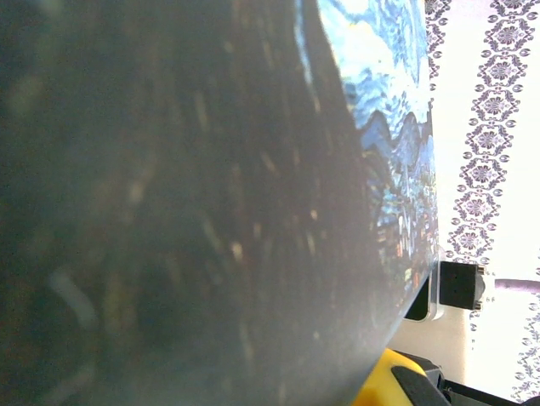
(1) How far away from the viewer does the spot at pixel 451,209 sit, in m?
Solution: 0.603 m
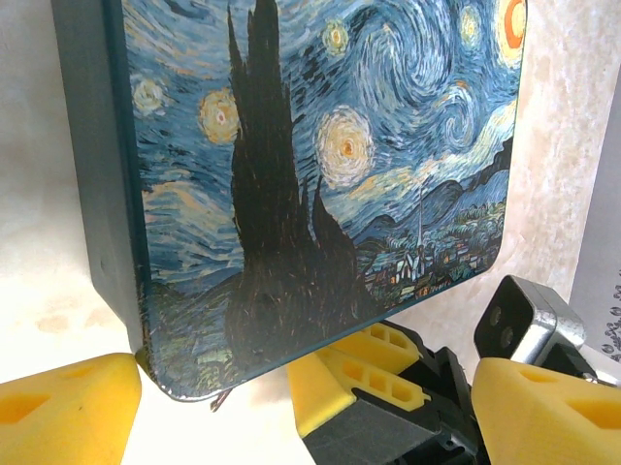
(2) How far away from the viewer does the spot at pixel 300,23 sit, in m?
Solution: 0.092 m
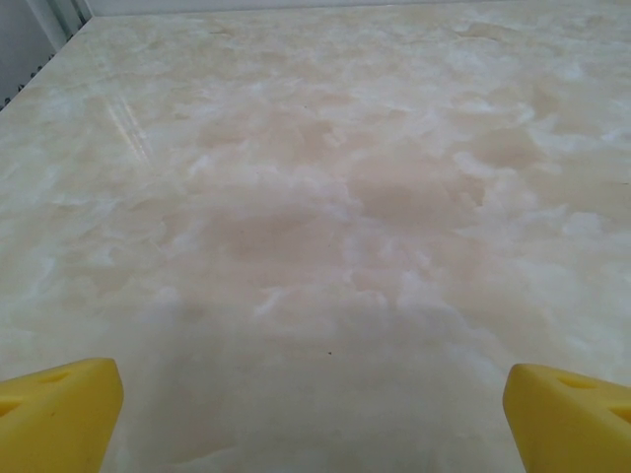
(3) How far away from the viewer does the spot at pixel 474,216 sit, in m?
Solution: 0.192 m
